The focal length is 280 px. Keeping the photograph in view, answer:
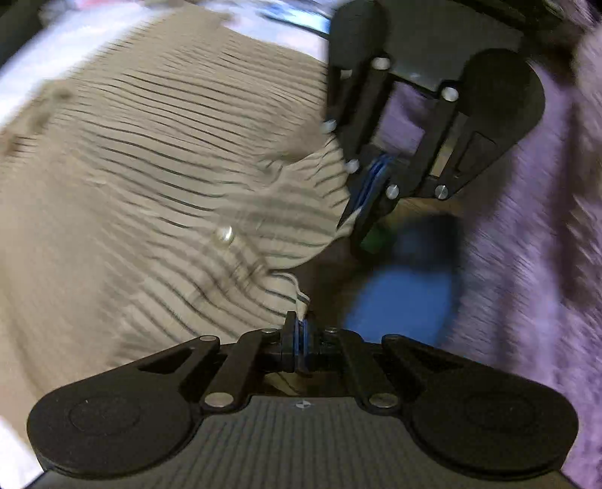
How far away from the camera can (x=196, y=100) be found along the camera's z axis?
0.249 metres

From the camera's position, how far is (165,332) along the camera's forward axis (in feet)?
0.560

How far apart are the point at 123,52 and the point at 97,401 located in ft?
1.752

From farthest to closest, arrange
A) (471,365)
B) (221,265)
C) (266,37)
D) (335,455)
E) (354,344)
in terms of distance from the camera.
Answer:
(266,37)
(221,265)
(354,344)
(471,365)
(335,455)

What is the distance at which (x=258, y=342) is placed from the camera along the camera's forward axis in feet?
0.306

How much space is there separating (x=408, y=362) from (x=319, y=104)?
251 millimetres

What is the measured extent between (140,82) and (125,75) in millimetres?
54

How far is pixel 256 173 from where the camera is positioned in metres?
0.224

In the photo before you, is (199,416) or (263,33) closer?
(199,416)

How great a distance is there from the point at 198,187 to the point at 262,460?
0.215m

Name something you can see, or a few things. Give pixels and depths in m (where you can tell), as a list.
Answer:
- pale button [223, 234]
- striped shirt [158, 158]: 0.221 m
- white bed [56, 49]

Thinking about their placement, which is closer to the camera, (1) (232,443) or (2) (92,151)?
(1) (232,443)

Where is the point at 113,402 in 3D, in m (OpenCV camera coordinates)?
(-0.047, 0.038, 0.049)

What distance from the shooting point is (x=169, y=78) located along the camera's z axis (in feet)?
0.863

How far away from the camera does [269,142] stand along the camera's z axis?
9.27 inches

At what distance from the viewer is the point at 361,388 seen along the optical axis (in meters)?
0.063

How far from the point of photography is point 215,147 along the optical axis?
229 millimetres

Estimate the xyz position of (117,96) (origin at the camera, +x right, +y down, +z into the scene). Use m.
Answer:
(-0.237, -0.193, 0.256)
